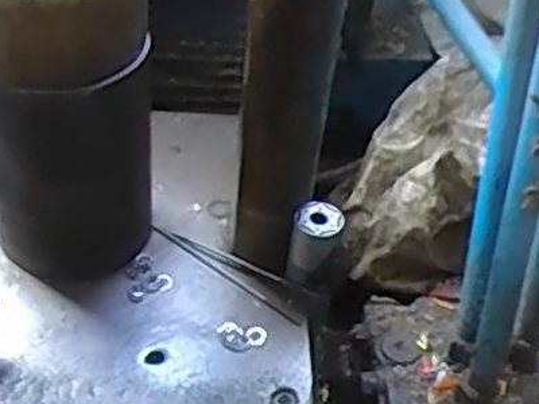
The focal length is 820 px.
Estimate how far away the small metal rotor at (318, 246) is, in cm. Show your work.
Edges: (318, 200), (304, 284)
Physical size ≈ 6.9 cm
Size in pixels = √((318 - 304)² + (284 - 200)²) = 85 px
Depth = focal length × physical size / size in pixels = 820 × 6.9 / 85 = 66.6 cm
